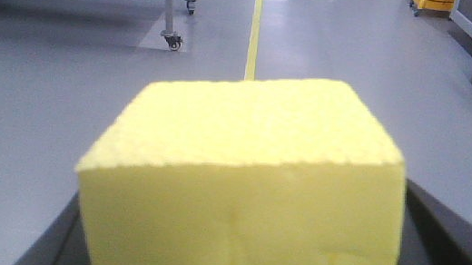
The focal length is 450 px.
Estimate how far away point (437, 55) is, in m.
2.876
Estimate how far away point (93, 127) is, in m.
1.878
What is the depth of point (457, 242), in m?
0.082
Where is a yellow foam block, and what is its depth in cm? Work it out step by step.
Location: (241, 157)
Opposite edges: (79, 199), (404, 199)
Apparent span = 404 − 79 = 325 px
Physical span ≈ 5.6 cm
Depth = focal length × physical span / apparent span = 450 × 5.6 / 325 = 7.8 cm
